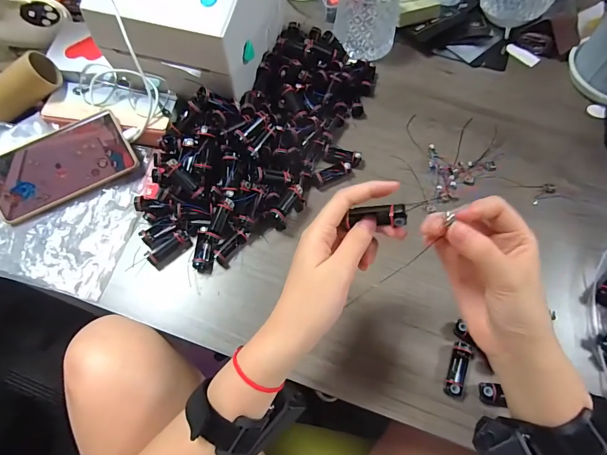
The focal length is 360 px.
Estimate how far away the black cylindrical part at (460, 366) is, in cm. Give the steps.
Opposite edges: (465, 342), (452, 398)
True span: about 5.6 cm
Span in the image = sqrt((465 - 452)^2 + (398 - 342)^2) = 57 px
Distance = focal length * true span / span in the image = 360 * 5.6 / 57 = 35.4 cm
